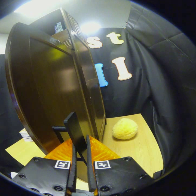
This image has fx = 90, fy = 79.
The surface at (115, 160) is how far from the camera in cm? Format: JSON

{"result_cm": 6.4}

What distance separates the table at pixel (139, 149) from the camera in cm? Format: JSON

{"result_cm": 21.1}

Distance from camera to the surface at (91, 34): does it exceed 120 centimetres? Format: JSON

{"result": false}

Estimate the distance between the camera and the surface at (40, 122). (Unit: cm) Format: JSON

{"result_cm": 8.6}

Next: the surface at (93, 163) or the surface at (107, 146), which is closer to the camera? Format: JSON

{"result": "surface at (93, 163)"}

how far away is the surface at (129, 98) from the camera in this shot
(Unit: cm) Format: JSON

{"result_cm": 65.5}

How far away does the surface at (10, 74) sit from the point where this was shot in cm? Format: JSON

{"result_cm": 5.1}

